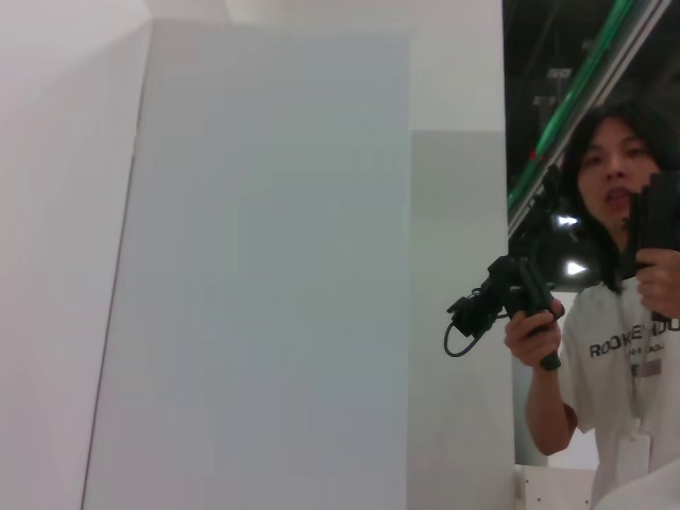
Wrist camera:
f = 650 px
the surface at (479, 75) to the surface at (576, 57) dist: 4436mm
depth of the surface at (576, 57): 6177mm
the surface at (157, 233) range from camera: 876mm
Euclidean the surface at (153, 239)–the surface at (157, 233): 10mm
